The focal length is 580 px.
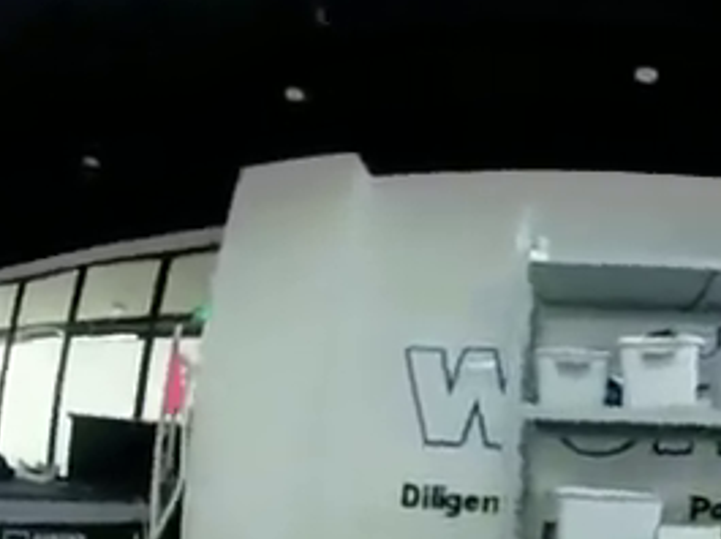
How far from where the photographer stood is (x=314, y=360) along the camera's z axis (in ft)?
9.19

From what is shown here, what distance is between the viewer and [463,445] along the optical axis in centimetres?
247.4

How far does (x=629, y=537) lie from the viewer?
1752 mm

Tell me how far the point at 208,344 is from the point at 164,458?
62.9 cm

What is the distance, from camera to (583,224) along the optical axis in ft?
8.84

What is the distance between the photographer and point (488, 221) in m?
2.87

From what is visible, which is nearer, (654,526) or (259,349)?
(654,526)

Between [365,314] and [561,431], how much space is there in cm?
111.6

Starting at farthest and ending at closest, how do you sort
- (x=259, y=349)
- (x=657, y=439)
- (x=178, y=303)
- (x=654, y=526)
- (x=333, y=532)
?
(x=178, y=303)
(x=259, y=349)
(x=333, y=532)
(x=657, y=439)
(x=654, y=526)

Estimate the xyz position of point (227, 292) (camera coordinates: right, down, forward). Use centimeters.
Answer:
(-72.6, 9.6, 306.8)

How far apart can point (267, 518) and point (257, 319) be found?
98.4 centimetres

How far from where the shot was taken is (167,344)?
13.014 feet

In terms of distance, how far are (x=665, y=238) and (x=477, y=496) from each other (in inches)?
60.57

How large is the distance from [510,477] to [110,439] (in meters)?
3.01

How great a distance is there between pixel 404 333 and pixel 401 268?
0.34 meters

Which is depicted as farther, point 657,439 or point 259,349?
point 259,349

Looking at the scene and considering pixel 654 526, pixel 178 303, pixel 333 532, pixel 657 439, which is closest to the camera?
pixel 654 526

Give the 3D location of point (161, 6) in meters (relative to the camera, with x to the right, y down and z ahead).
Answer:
(-1.048, -1.280, 2.486)

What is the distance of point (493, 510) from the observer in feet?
7.58

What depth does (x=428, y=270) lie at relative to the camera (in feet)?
9.41

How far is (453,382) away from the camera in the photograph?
260.3 cm

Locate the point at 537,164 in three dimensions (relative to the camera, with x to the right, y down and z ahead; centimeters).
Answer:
(89.8, -57.3, 292.5)

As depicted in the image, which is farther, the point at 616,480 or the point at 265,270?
the point at 265,270
